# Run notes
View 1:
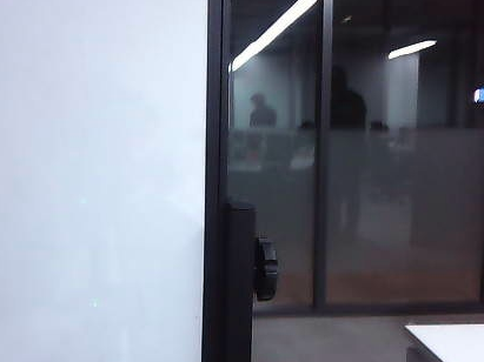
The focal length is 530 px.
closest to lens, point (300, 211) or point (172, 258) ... point (172, 258)
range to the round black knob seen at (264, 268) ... 41 centimeters
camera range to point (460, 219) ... 283 centimeters
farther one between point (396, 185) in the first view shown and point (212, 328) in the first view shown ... point (396, 185) in the first view shown
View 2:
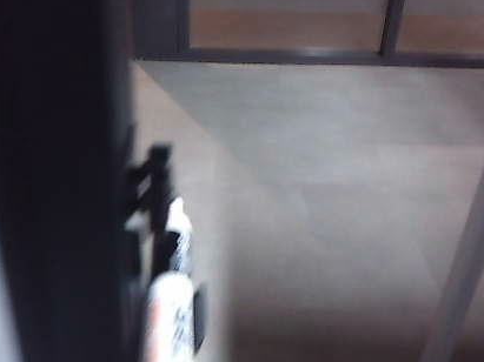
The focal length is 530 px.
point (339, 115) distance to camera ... 225 centimeters
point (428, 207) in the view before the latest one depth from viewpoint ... 279 centimeters
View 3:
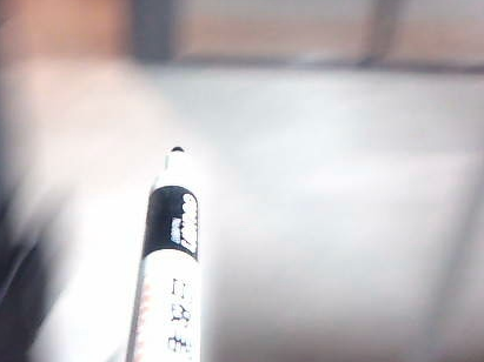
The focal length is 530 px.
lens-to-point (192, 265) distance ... 13 centimeters
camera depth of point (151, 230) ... 14 centimeters
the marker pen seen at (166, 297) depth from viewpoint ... 11 centimeters
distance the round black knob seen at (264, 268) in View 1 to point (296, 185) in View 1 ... 232 centimeters
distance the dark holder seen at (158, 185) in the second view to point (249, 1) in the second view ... 240 centimeters
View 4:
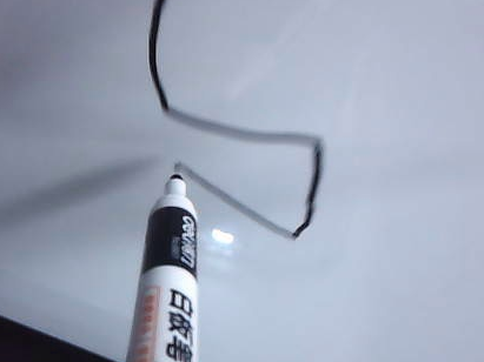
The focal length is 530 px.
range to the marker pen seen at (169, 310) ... 11 centimeters
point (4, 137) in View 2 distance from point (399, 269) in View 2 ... 141 centimeters
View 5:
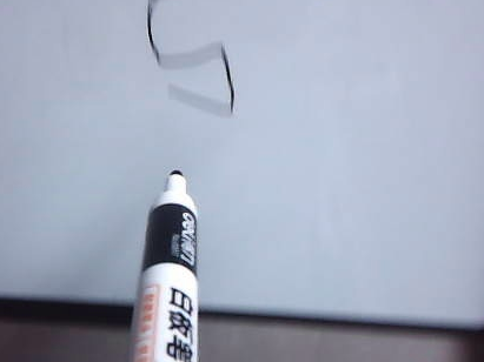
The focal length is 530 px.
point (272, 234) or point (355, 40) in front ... point (355, 40)
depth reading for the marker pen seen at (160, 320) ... 11 centimeters
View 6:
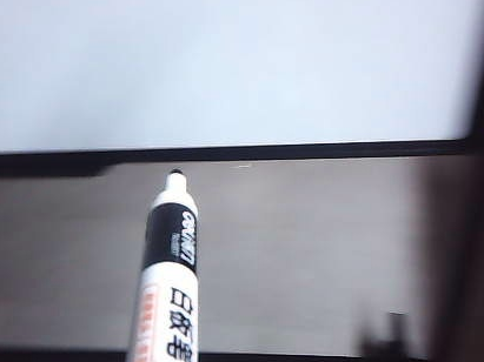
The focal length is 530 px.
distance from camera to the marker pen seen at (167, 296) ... 12 centimeters
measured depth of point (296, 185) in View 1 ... 272 centimeters
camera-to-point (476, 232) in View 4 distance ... 19 centimeters
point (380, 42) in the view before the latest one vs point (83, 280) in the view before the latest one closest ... point (380, 42) in the view before the latest one
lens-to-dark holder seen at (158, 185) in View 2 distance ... 15 centimeters
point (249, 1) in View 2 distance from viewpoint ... 242 centimeters
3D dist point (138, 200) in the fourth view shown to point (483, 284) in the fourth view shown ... 15 centimeters
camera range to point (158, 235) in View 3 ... 13 centimeters
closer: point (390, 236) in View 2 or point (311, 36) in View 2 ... point (390, 236) in View 2
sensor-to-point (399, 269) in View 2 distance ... 144 centimeters
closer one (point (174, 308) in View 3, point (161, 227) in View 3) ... point (174, 308) in View 3
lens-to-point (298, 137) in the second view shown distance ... 206 centimeters
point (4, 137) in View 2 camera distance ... 13 centimeters
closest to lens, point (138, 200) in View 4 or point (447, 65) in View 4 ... point (447, 65) in View 4
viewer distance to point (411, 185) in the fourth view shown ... 18 centimeters
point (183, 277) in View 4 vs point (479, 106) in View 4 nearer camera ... point (183, 277) in View 4
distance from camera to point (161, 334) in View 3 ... 11 centimeters
